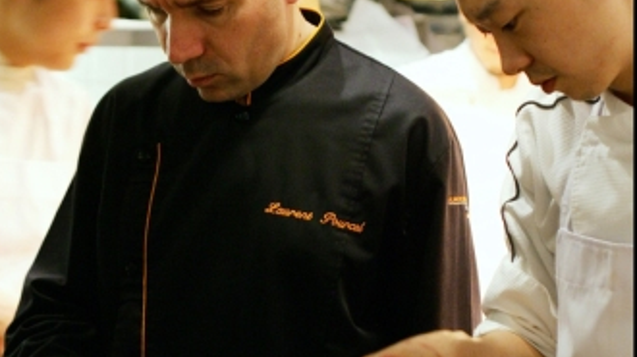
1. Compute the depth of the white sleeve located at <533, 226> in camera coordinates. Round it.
about 8 ft
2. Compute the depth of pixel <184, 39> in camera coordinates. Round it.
about 9 ft
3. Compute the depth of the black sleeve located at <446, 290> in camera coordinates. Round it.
about 9 ft
